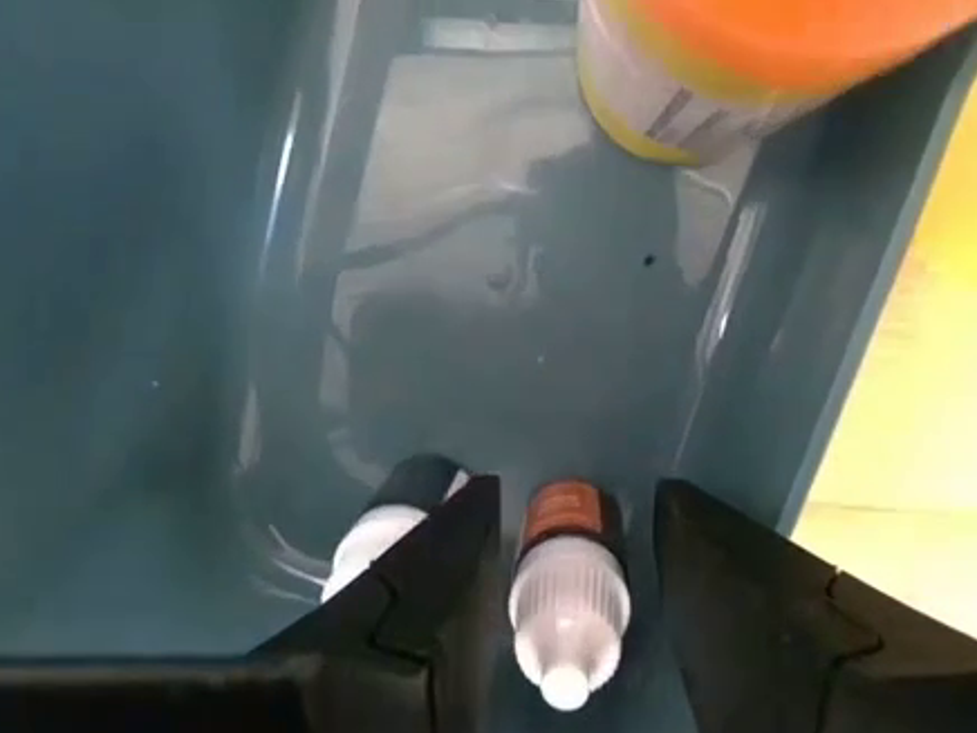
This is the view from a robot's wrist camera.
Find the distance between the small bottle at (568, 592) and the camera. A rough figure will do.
Roughly 4 in from the viewpoint.
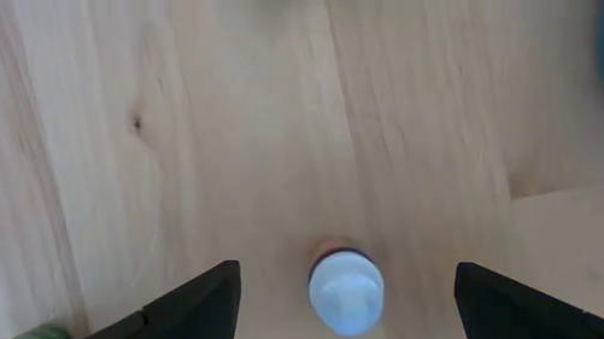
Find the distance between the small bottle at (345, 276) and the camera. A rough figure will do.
Roughly 3 in from the viewpoint.
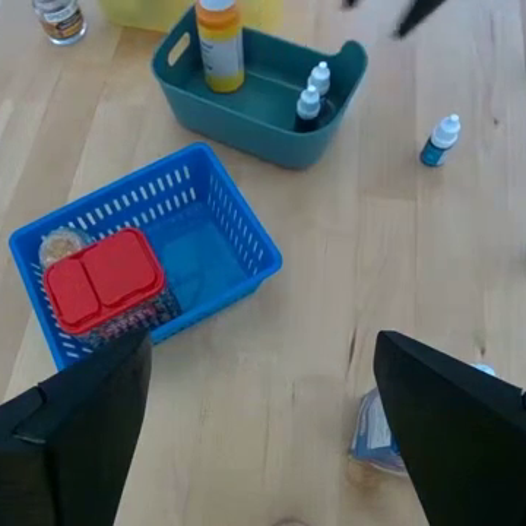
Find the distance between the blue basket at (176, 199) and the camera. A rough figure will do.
Roughly 14 in from the viewpoint.
